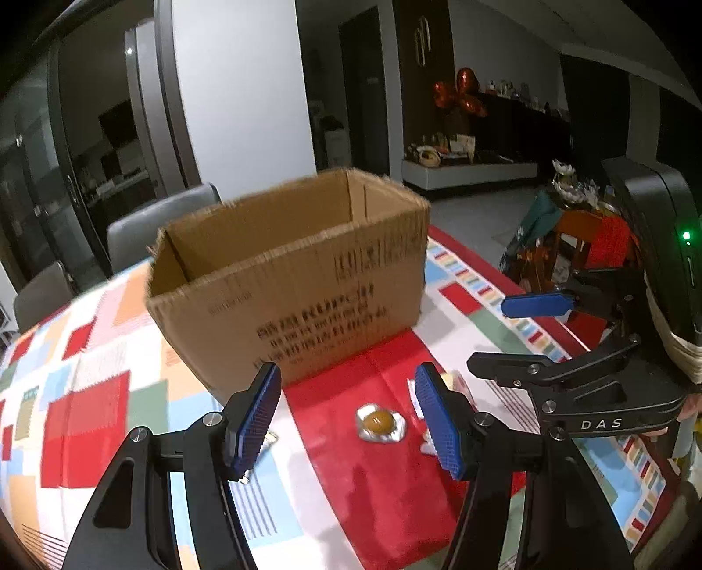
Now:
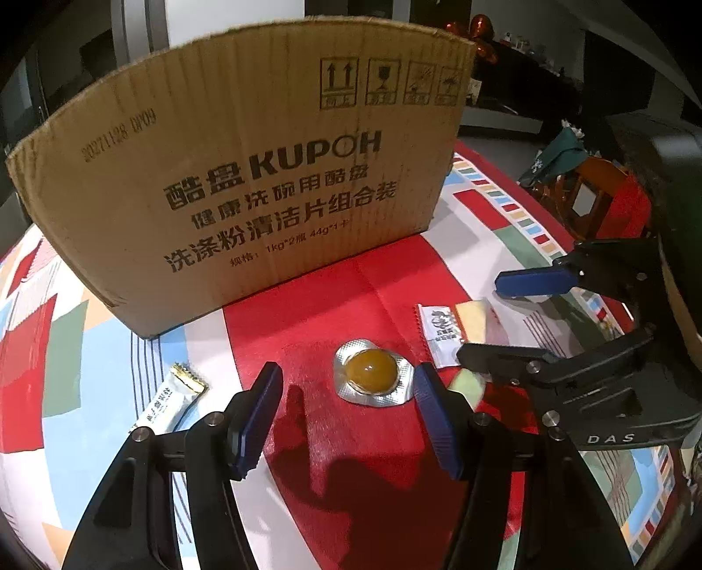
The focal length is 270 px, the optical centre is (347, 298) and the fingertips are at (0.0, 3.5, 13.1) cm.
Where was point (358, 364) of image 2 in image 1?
[370, 418]
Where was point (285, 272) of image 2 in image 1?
[322, 365]
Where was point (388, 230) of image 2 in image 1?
[387, 332]
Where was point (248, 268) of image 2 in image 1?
[300, 366]
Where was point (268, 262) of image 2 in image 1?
[312, 361]
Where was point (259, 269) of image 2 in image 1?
[307, 365]
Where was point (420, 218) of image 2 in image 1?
[409, 320]
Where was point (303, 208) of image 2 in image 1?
[332, 331]
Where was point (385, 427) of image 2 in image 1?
[388, 456]
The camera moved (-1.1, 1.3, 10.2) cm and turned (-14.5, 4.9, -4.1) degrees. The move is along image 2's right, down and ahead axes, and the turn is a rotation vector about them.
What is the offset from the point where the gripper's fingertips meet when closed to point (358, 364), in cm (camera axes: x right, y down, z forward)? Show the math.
Same point in image 1: (370, 418)
Lens distortion: too large to triangulate
Estimated depth ~ 13.5 cm
Right of the camera = (x - centre x) * depth / focal length = (358 - 347) * 13.5 / 270 = 0.6 cm
Down from the camera = (y - centre y) * depth / focal length = (364 - 298) * 13.5 / 270 = 3.3 cm
From the fingertips = (right, down, depth) - fingertips = (0.6, 3.3, 13.5) - (0.0, 3.5, 13.1) = (0.6, -0.2, 0.4) cm
Is that point where the fingertips would close? yes
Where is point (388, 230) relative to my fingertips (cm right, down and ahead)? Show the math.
Same point in image 1: (387, 332)
Lens distortion: too large to triangulate
Estimated depth ~ 18.1 cm
Right of the camera = (x - centre x) * depth / focal length = (388 - 347) * 18.1 / 270 = 2.7 cm
Down from the camera = (y - centre y) * depth / focal length = (230 - 298) * 18.1 / 270 = -4.6 cm
From the fingertips = (right, down, depth) - fingertips = (2.7, -4.6, 18.1) - (0.0, 3.5, 13.1) = (2.7, -8.1, 5.0) cm
Is that point where the fingertips would close? no
